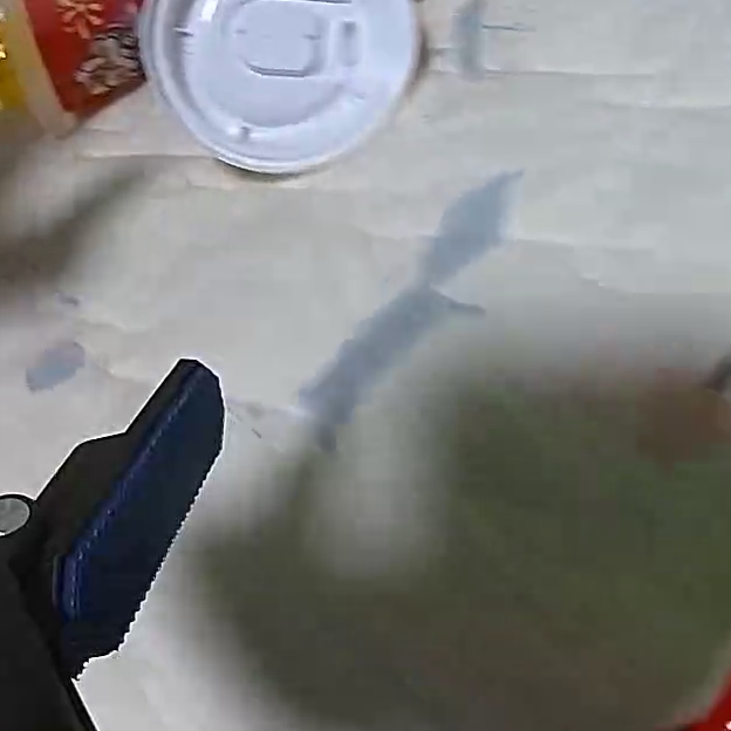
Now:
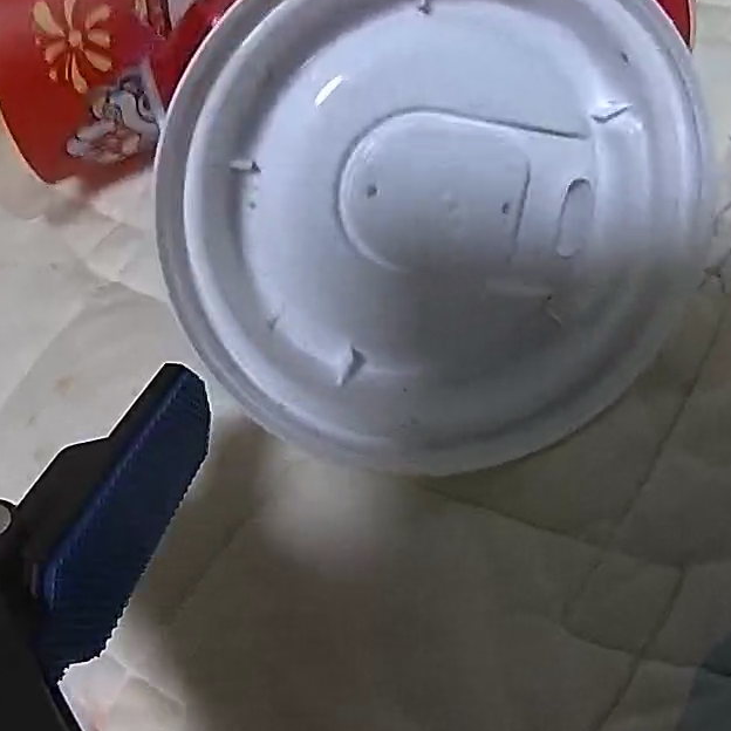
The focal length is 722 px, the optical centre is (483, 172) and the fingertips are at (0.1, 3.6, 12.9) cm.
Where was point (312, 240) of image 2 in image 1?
[218, 64]
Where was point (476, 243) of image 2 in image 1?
[299, 56]
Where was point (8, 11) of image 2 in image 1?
out of view
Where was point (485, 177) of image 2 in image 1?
[299, 24]
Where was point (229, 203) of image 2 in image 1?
[176, 50]
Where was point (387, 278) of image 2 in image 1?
[258, 67]
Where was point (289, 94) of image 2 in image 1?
out of view
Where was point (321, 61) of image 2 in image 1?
out of view
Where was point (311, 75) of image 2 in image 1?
out of view
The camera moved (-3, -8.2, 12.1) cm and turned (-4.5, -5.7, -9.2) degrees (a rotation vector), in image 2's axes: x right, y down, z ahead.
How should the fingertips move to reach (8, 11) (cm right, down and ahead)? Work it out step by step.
Same point in image 1: out of view, so can't triangulate
Depth by eye ≈ 14.3 cm
Right of the camera ≈ -11.4 cm
Down from the camera ≈ -3.9 cm
Offset = (right, down, depth) − fingertips = (-11.4, -3.9, 14.3) − (0.1, 3.6, 12.9) = (-11.5, -7.5, 1.4) cm
Would closing now pinch that exact spot? no
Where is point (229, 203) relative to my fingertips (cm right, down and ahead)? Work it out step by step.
Same point in image 1: (176, 50)
Lens distortion: too large to triangulate
Depth by eye ≈ 11.4 cm
Right of the camera ≈ -4.2 cm
Down from the camera ≈ 0.5 cm
Offset = (right, down, depth) − fingertips = (-4.2, 0.5, 11.4) − (0.1, 3.6, 12.9) = (-4.3, -3.1, -1.5) cm
Would closing now pinch that exact spot? no
